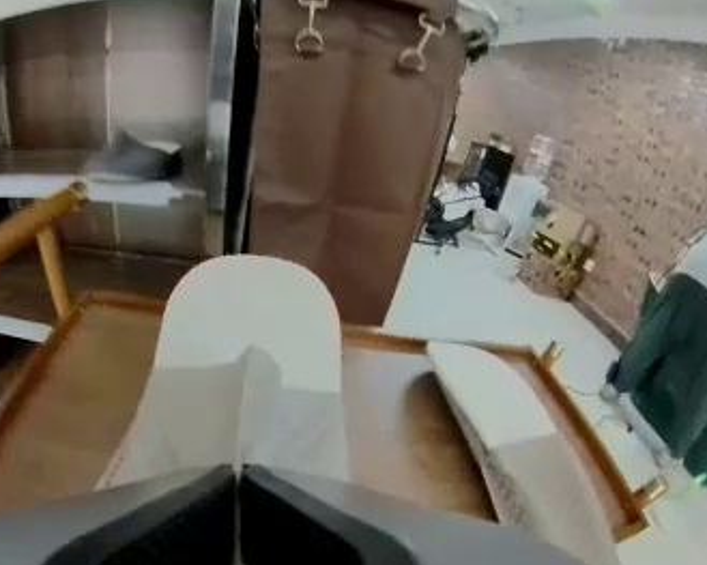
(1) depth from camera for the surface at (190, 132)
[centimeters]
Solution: Somewhere near 68 cm.
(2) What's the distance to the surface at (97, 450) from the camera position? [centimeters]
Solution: 19 cm, roughly.
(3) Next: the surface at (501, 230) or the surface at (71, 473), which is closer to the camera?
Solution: Should be the surface at (71, 473).
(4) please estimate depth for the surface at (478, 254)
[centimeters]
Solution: Depth: 314 cm.
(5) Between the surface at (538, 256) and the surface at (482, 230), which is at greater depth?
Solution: It's the surface at (482, 230).
